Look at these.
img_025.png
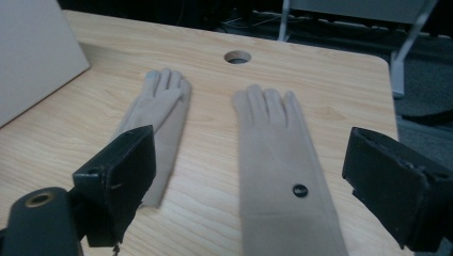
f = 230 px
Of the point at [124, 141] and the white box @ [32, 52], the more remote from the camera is the white box @ [32, 52].
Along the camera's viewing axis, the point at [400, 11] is 120.8 centimetres out.
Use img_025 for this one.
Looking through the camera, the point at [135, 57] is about 43.7 centimetres away.
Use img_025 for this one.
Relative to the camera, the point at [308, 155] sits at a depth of 25.4 centimetres.
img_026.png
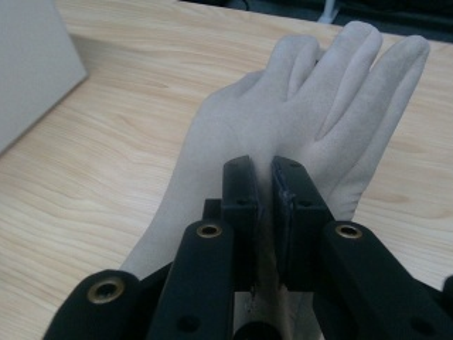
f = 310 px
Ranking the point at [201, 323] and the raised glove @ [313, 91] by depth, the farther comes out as the raised glove @ [313, 91].
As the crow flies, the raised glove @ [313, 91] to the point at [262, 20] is 35.5 centimetres.
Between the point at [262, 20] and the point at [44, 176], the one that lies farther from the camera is the point at [262, 20].
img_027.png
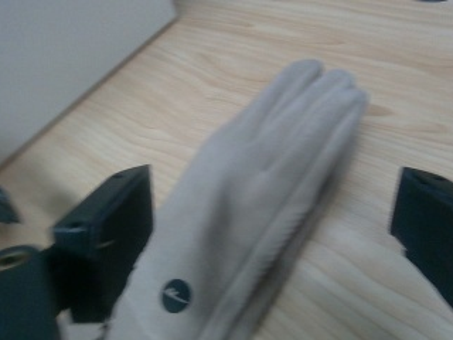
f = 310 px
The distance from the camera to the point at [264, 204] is 17.7 centimetres.
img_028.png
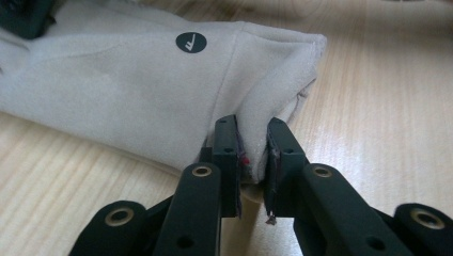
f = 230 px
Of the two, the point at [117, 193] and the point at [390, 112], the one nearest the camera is the point at [117, 193].
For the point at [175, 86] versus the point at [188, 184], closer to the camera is the point at [188, 184].
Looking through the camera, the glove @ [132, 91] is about 11.2 centimetres away.
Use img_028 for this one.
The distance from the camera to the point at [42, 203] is 10.5 centimetres.
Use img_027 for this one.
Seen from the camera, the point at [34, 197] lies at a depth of 25.5 centimetres.
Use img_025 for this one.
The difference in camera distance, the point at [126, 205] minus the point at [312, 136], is -21.4 centimetres.
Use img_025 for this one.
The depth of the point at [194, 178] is 25.1 centimetres.
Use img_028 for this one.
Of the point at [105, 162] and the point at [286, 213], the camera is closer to the point at [286, 213].
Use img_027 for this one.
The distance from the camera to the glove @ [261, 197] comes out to 17.9 centimetres.
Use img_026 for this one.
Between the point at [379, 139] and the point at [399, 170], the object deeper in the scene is the point at [399, 170].
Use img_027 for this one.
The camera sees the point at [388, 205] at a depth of 17.7 centimetres.
